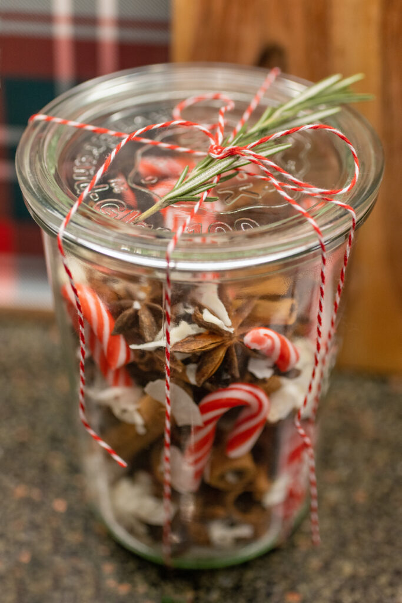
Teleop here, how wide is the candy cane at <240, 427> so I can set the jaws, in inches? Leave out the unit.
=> 0.8
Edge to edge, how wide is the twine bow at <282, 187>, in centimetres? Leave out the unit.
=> 8.7
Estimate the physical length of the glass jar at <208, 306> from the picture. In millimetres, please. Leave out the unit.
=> 158
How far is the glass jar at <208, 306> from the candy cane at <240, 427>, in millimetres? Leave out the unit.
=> 47
